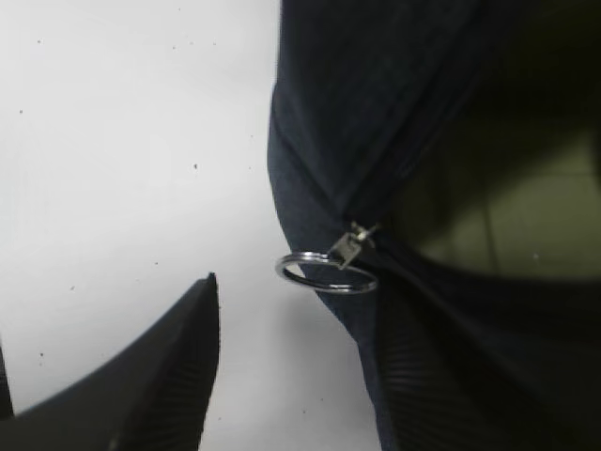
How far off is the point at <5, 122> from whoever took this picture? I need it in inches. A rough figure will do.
Around 9 inches.
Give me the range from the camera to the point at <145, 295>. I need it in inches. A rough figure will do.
Around 8 inches.
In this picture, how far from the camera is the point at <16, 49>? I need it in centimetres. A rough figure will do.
Around 25 centimetres.
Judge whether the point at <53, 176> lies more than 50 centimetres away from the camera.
No.
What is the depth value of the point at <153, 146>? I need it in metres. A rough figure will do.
Around 0.22 metres.
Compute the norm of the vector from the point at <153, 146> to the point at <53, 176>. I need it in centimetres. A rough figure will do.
Around 5 centimetres.
